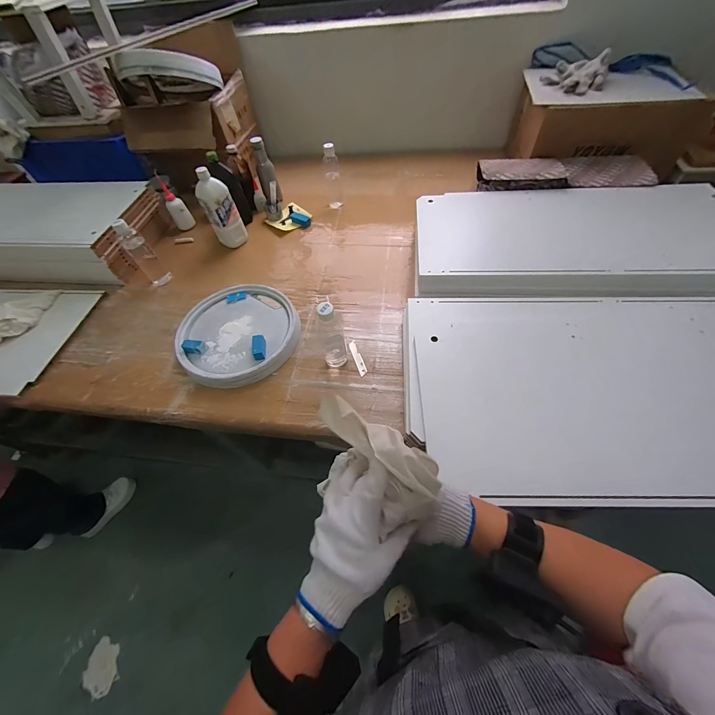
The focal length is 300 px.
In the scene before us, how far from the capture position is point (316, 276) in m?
0.91

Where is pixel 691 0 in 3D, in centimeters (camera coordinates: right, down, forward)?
(113.7, -121.7, 102.3)

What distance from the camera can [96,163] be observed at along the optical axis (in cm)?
120.4

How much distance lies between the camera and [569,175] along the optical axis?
0.89m

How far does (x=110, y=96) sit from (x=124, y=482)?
155.6 centimetres

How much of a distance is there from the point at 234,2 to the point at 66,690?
7.984 feet

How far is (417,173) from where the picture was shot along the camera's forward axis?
1.25 m

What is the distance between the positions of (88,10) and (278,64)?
2.070ft

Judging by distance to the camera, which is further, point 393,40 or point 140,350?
point 393,40

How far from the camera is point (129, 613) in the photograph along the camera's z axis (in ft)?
3.70

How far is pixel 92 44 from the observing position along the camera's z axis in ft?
3.52

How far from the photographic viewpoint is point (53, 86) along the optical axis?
3.328ft

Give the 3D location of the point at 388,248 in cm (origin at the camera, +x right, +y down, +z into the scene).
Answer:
(9.8, -34.9, 95.7)

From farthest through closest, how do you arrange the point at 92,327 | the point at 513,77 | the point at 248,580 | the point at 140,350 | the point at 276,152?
the point at 276,152, the point at 248,580, the point at 513,77, the point at 92,327, the point at 140,350

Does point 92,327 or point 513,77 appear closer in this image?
point 92,327

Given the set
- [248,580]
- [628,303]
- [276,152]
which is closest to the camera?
[628,303]

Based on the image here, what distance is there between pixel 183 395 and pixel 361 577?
22.93 inches

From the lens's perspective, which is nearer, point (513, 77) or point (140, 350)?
point (140, 350)

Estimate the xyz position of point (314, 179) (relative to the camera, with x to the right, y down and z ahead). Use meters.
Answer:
(-0.206, -0.845, 1.426)

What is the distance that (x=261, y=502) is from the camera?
1375 millimetres

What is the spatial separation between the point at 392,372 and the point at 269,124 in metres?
1.38

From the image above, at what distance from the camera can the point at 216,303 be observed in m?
0.81

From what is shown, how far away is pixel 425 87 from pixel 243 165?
81.6cm
